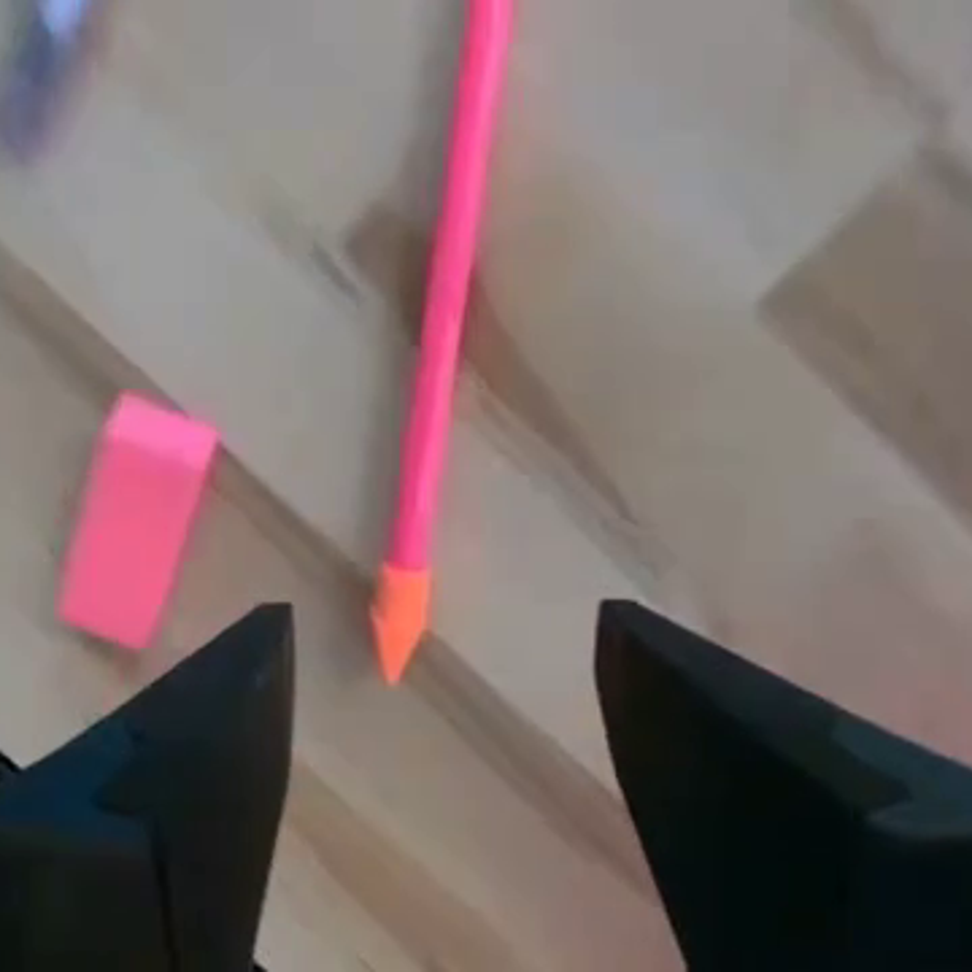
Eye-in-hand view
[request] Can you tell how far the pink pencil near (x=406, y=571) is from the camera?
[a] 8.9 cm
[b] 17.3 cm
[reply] b
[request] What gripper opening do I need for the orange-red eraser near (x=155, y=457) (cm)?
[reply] 2.3 cm
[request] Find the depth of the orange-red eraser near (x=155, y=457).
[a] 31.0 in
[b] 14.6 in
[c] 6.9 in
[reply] c
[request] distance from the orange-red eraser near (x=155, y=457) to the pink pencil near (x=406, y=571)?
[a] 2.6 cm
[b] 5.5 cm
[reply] b
